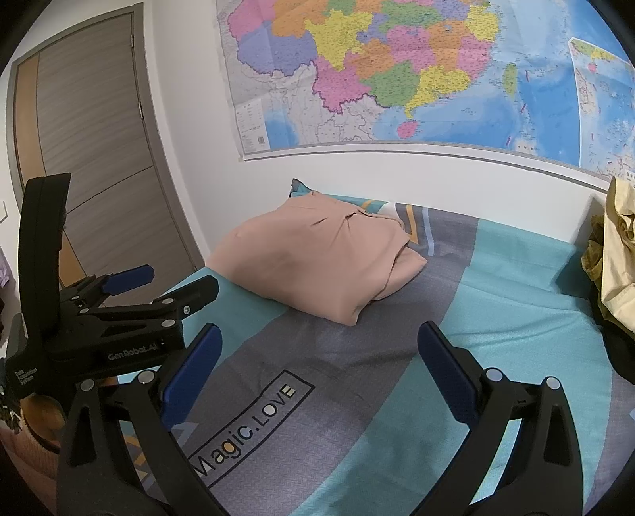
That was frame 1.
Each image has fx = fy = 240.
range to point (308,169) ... 19.9 inches
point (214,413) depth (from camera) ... 7.1 inches
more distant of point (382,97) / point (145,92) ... point (145,92)
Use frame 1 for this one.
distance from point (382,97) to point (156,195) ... 49.8 inches
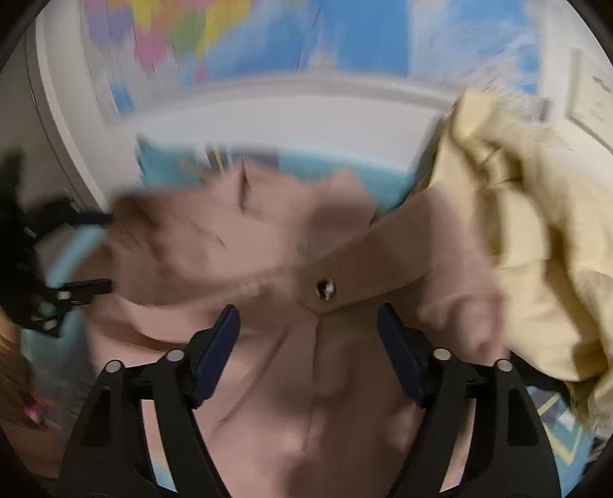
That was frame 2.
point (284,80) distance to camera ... 8.7 inches
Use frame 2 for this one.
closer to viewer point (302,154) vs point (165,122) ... point (302,154)
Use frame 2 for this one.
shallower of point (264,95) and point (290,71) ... point (290,71)
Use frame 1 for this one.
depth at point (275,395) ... 7.6 inches
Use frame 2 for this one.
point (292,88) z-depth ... 9.0 inches
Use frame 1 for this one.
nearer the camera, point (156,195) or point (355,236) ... point (355,236)
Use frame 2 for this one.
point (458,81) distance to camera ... 6.7 inches
